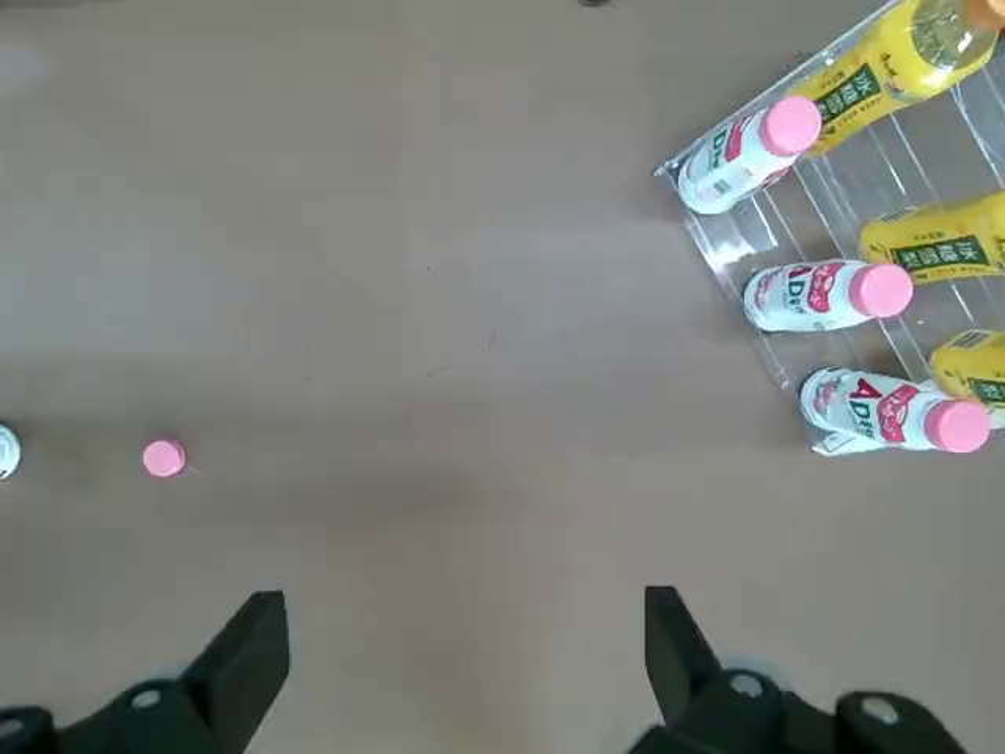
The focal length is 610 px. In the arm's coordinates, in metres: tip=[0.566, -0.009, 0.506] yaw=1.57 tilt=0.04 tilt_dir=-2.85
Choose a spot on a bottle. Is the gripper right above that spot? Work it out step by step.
Bottle: at (756, 148)
Going straight down, the gripper lands at: (504, 396)
Error right in the image ≈ 0.196 m
Error up in the image ≈ 0.205 m
Image right, in the arm's axes = (cos(yaw), sin(yaw)) = (cos(1.57), sin(1.57)) = (0.001, 1.000)
Image up, in the arm's axes = (-sin(yaw), cos(yaw)) = (-1.000, 0.001)
Move = error right * image right + error up * image up = 0.196 * (0.001, 1.000) + 0.205 * (-1.000, 0.001) = (-0.205, 0.196) m
New position = tip + move = (0.566, -0.009) + (-0.205, 0.196) = (0.361, 0.187) m
Distance to move = sqrt((-0.205)^2 + 0.196^2) = 0.284 m
Lined up (within 0.02 m)? 0.284 >= 0.02, so no
